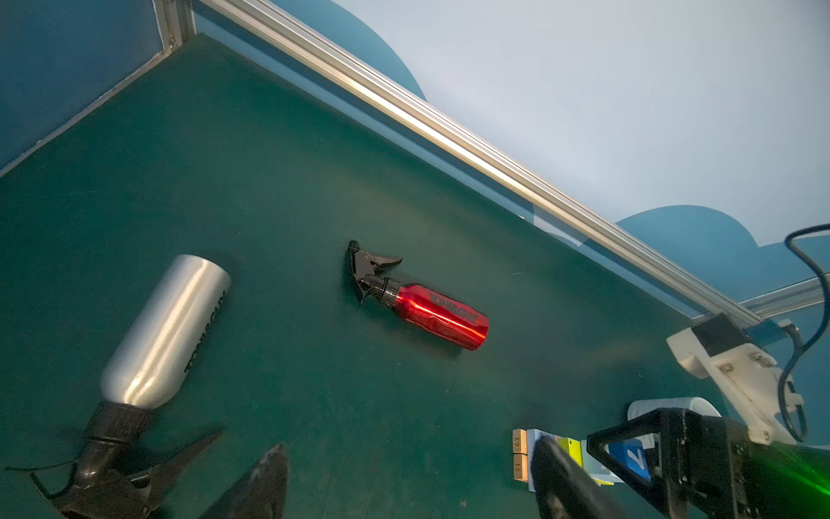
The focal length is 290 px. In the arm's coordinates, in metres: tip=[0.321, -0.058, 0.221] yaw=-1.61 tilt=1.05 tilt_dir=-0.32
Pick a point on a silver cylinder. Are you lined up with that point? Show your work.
Silver cylinder: at (148, 366)
Going straight down, the gripper lands at: (304, 463)
Error right in the picture ≈ -0.122 m
Error up in the picture ≈ 0.056 m
Picture right, in the arm's axes = (cos(yaw), sin(yaw)) = (cos(-1.61), sin(-1.61)) = (-0.039, -0.999)
Picture up, in the arm's axes = (-sin(yaw), cos(yaw)) = (0.999, -0.039)
Move = error right * picture right + error up * picture up = -0.122 * (-0.039, -0.999) + 0.056 * (0.999, -0.039) = (0.061, 0.120) m
Target = tip + move = (0.321, -0.058) + (0.061, 0.120) = (0.382, 0.062) m
Length of the move = sqrt(0.061^2 + 0.120^2) = 0.135 m
Lined up (within 0.02 m)? 0.135 >= 0.02, so no
